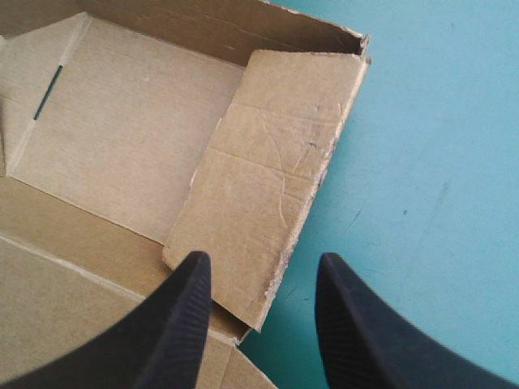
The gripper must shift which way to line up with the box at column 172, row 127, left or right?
Left.

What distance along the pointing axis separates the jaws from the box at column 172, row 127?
25.2 cm.

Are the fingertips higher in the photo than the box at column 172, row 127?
No.

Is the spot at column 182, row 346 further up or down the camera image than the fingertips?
Down.

